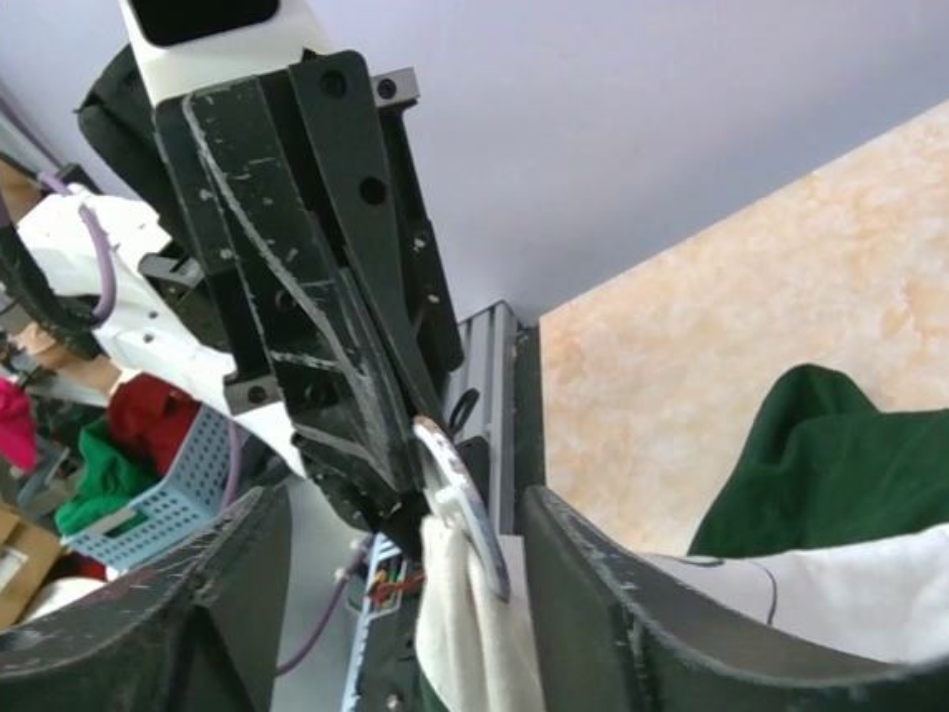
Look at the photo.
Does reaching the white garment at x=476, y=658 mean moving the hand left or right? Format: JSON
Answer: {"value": "right"}
